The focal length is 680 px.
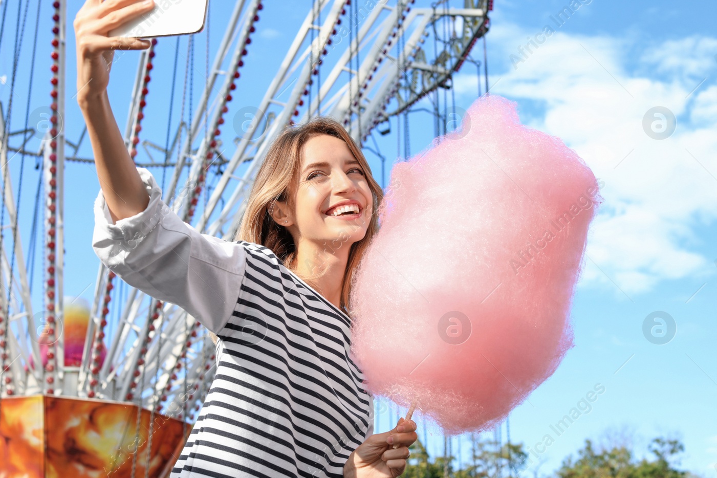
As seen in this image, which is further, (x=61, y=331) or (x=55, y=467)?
(x=61, y=331)

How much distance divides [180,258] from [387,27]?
7.81 metres

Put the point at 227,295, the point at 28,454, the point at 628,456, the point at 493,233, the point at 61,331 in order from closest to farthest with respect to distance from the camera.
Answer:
the point at 227,295
the point at 493,233
the point at 28,454
the point at 61,331
the point at 628,456

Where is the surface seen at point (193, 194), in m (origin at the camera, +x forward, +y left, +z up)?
(6.44, 1.57, 0.43)

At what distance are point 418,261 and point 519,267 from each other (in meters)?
0.24

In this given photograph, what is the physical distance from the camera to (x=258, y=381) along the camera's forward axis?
1.29 m

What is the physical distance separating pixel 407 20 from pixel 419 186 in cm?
778

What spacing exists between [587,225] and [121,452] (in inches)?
176

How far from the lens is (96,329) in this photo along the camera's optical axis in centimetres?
629

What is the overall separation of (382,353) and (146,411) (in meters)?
4.71

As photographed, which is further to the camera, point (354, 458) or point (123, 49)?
point (354, 458)

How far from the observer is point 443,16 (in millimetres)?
9095

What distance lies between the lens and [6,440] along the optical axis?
16.5 feet

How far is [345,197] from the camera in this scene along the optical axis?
63.3 inches

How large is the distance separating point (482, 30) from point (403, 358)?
7634mm

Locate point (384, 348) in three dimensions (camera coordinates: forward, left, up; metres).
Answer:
(1.53, -0.06, -0.24)

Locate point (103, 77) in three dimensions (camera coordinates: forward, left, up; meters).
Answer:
(1.07, 0.40, 0.25)

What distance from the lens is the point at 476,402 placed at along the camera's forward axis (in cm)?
160

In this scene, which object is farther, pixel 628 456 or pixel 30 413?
pixel 628 456

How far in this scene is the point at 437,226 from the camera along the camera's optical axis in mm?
1604

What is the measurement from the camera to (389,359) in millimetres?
1524

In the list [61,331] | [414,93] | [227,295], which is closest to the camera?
[227,295]

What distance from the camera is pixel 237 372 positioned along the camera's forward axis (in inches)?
51.2
